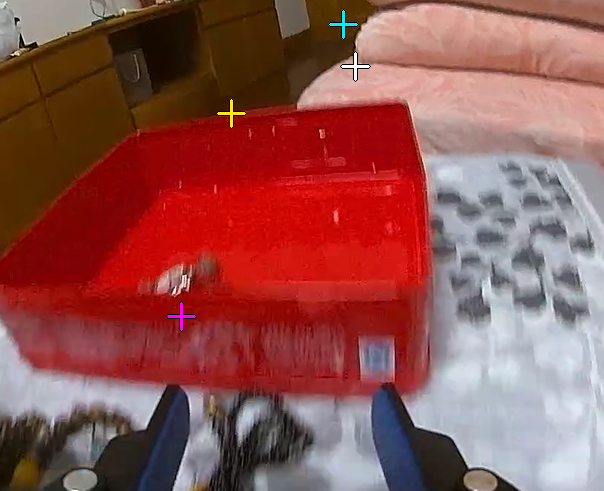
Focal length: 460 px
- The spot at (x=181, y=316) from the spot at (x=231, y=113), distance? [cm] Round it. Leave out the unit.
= 214
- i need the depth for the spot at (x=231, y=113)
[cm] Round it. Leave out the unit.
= 219
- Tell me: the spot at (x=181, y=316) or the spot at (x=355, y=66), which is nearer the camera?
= spot at (x=181, y=316)
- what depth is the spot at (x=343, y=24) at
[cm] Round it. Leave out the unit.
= 364
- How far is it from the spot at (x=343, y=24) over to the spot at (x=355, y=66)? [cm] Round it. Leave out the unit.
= 316
